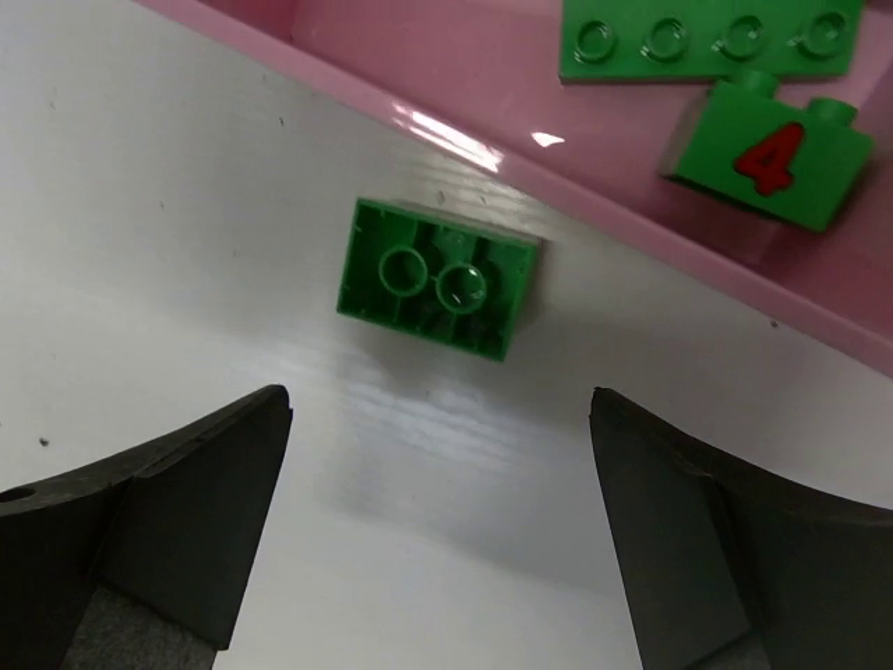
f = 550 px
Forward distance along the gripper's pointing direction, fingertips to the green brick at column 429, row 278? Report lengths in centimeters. approx. 2.1 centimeters
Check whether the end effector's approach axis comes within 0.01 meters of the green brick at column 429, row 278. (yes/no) no
